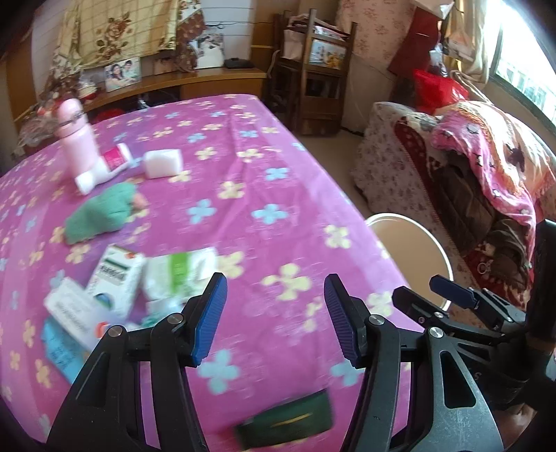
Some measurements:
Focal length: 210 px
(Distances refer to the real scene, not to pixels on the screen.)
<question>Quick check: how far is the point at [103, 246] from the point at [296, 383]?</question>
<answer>Approximately 284 mm</answer>
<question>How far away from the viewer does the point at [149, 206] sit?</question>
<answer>Approximately 272 mm</answer>
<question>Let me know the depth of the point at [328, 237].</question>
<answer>Approximately 276 mm</answer>
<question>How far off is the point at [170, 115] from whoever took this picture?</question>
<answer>Approximately 484 mm</answer>
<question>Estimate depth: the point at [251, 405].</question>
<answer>Approximately 142 mm</answer>
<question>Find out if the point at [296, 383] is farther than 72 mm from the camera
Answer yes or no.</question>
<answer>Yes</answer>
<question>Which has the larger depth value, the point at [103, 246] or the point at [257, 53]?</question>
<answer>The point at [257, 53]</answer>
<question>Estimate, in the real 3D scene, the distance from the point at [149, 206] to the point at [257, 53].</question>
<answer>Approximately 1619 mm</answer>
